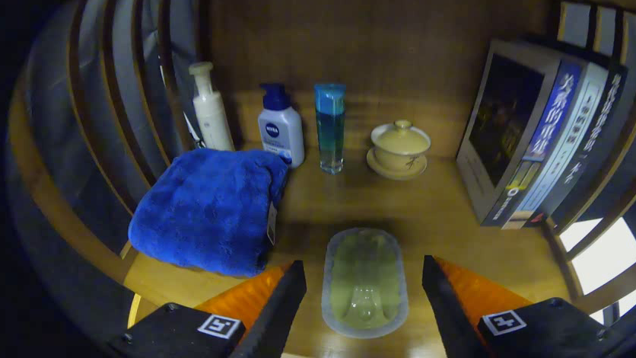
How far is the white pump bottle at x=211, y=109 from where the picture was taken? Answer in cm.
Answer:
The depth is 34.1 cm.
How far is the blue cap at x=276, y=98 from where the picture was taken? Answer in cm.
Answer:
The depth is 30.6 cm.
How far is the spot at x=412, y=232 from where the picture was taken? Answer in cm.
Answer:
The depth is 25.4 cm.
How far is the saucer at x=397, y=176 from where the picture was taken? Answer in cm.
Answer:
The depth is 32.2 cm.
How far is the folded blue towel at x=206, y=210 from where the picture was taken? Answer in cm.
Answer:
The depth is 23.4 cm.
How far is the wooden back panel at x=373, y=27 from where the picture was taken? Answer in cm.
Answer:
The depth is 26.4 cm.
